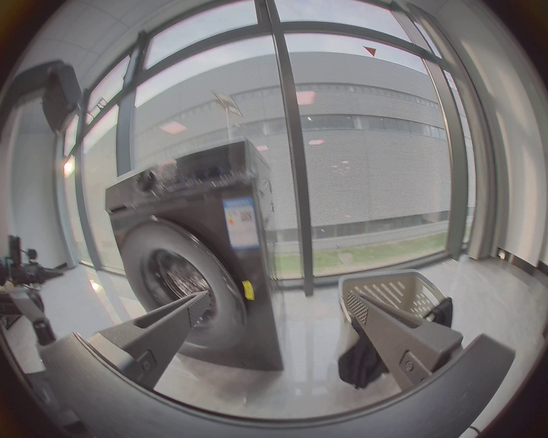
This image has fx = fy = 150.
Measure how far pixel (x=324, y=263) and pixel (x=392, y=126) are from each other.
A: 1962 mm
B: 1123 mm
B
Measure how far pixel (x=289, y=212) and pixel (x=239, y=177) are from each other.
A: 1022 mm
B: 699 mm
B
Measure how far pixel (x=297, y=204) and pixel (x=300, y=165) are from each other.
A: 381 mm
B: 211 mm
B
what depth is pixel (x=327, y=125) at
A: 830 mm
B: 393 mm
A
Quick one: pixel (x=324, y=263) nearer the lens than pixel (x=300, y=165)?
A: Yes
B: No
B
